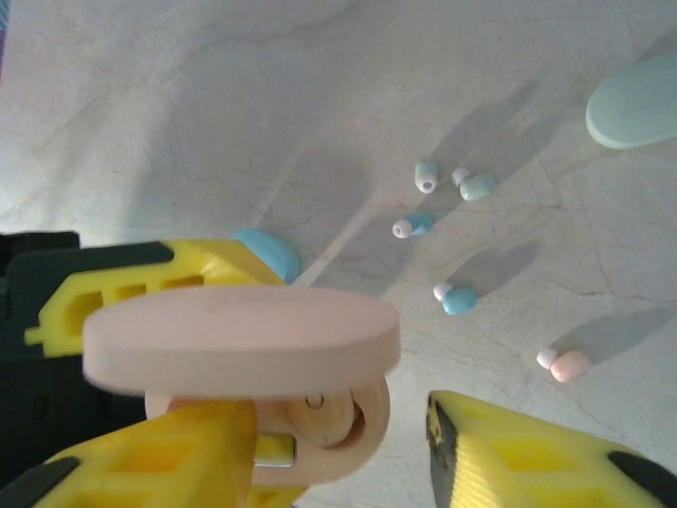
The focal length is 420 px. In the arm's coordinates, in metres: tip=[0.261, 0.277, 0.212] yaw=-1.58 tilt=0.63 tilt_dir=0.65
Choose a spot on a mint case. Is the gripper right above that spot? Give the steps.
Mint case: pixel (633, 101)
Where the gripper would land: (340, 412)
Error right in the image ~ 0.091 m
Error up in the image ~ 0.115 m
Image right, in the arm's axes = (cos(yaw), sin(yaw)) = (cos(-1.58), sin(-1.58)) = (-0.009, -1.000)
Image up, in the arm's axes = (-sin(yaw), cos(yaw)) = (1.000, -0.009)
Move = error right * image right + error up * image up = 0.091 * (-0.009, -1.000) + 0.115 * (1.000, -0.009) = (0.114, -0.092) m
New position = tip + move = (0.261, 0.277) + (0.114, -0.092) = (0.375, 0.185) m
Length of the move = sqrt(0.114**2 + (-0.092)**2) = 0.146 m
Lined up (within 0.02 m)? 0.146 >= 0.02, so no
